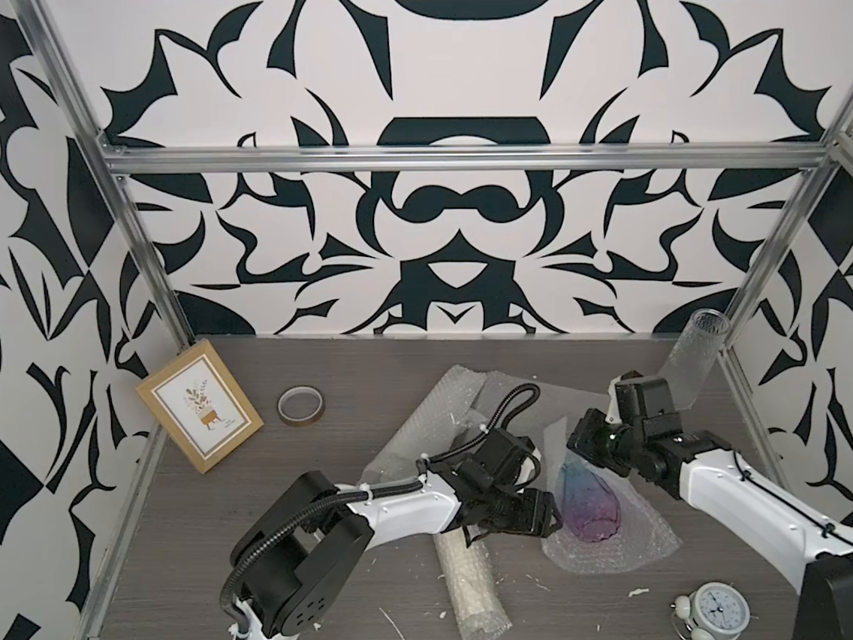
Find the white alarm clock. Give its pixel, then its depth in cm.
(715, 614), 82.6 cm
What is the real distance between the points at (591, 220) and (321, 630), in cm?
85.0
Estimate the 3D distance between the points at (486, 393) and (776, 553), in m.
0.65
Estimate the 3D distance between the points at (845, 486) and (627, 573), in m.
0.39
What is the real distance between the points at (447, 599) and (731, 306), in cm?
86.5
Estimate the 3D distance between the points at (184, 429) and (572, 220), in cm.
79.3
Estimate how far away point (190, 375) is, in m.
0.97
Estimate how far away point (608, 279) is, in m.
1.17
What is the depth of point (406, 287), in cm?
116.4
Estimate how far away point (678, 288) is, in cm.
118.6
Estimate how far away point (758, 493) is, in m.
0.55
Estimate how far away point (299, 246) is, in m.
1.10
